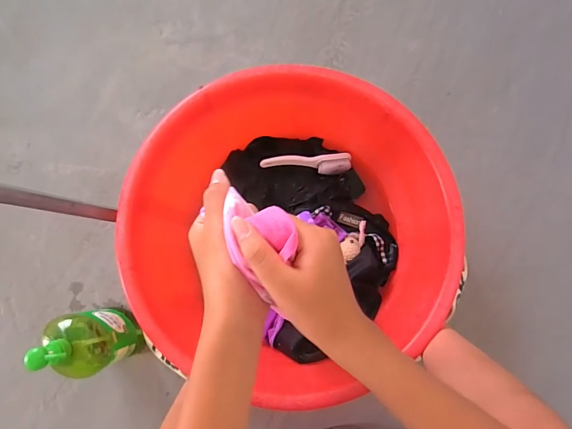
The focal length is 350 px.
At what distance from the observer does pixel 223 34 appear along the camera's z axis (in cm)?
86.8

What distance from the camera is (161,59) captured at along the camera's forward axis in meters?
0.854

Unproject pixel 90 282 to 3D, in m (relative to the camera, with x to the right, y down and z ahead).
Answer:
(-0.433, 0.152, 0.741)

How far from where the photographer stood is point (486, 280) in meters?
0.760

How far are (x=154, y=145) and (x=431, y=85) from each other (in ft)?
2.096

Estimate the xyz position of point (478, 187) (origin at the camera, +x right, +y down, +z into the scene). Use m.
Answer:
(0.421, -0.057, 0.788)

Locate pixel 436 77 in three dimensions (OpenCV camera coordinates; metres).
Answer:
(0.349, -0.315, 0.850)

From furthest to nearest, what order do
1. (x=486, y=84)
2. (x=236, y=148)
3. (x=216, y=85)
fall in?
(x=486, y=84)
(x=236, y=148)
(x=216, y=85)

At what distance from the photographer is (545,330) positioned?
84.0 cm

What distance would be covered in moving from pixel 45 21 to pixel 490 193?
3.733 feet

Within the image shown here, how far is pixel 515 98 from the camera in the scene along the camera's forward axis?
84.2 cm

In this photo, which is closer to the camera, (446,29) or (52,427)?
(52,427)

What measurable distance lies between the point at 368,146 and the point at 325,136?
9.7 cm

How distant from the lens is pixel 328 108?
680 mm

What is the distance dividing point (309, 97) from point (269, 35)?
302mm

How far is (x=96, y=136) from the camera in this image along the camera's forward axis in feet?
2.652

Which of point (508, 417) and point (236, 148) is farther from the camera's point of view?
point (236, 148)

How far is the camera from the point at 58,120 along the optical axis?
0.819 m

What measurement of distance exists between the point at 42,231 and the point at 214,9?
668 mm

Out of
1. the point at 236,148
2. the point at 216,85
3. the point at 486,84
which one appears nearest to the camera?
the point at 216,85

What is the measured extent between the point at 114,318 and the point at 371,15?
0.911 meters

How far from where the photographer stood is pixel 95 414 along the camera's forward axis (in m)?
0.709

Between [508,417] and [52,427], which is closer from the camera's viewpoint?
[508,417]
